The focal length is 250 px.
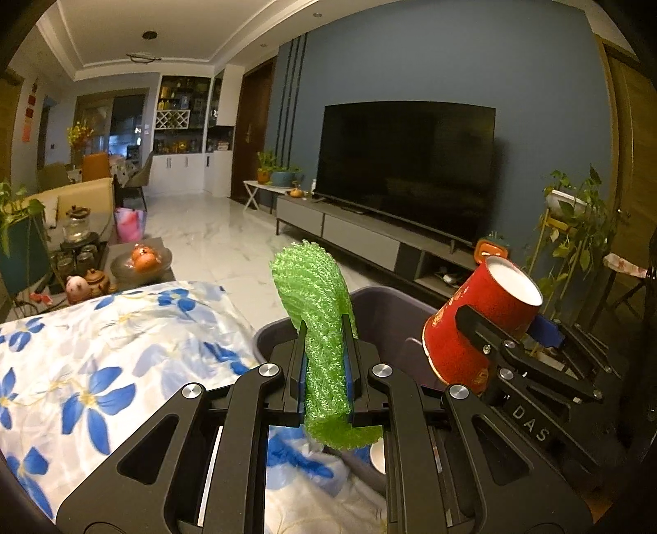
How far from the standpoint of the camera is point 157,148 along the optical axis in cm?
346.3

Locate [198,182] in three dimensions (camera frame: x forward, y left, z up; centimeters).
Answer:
(416.3, 243.6, 151.7)

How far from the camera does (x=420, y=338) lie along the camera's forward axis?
344mm

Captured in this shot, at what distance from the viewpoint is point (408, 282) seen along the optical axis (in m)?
1.395

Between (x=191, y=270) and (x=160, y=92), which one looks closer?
(x=191, y=270)

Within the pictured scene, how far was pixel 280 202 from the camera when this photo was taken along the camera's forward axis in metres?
2.232

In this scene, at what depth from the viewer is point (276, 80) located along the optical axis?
262.9 cm

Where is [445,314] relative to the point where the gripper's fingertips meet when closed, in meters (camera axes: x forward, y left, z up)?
(0.023, -0.081, 0.000)

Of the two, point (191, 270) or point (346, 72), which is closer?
point (191, 270)

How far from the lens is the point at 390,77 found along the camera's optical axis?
1535 millimetres

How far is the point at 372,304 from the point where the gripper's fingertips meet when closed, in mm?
253

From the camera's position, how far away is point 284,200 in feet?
7.158

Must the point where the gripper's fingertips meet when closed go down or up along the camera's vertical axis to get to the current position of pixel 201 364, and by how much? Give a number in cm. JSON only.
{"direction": "down", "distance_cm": 6.1}

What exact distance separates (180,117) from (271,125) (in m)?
2.268

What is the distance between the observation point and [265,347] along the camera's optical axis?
25.0 cm

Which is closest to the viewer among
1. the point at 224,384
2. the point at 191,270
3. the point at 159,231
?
the point at 224,384

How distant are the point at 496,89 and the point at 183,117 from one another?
4.765m

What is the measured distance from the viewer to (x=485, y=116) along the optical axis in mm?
1011

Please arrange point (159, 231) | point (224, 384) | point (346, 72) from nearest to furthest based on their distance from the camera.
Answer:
point (224, 384) → point (346, 72) → point (159, 231)

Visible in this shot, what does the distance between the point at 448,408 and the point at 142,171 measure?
12.287 ft

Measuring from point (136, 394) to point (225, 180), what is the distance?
448.0cm

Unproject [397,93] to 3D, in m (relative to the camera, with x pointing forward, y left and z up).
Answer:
(1.536, -0.545, 1.293)

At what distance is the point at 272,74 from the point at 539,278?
3707mm

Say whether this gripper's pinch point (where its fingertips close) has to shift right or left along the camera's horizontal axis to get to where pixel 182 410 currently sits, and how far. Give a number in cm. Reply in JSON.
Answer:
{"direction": "left", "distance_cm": 3.9}

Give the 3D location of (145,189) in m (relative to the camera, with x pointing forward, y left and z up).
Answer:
(3.570, 3.303, 1.336)

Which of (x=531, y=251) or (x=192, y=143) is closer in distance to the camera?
(x=531, y=251)

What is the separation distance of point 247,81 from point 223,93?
458 mm
